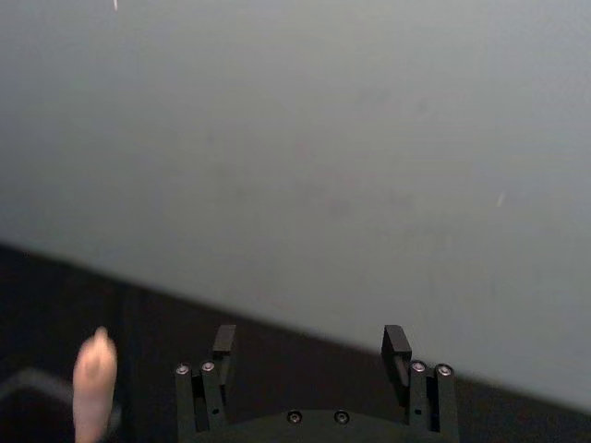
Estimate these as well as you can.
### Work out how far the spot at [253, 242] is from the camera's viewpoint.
44.6 cm

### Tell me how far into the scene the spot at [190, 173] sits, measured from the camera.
44.5 cm

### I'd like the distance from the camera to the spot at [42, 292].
46.4 cm

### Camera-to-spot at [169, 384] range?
35.7 cm

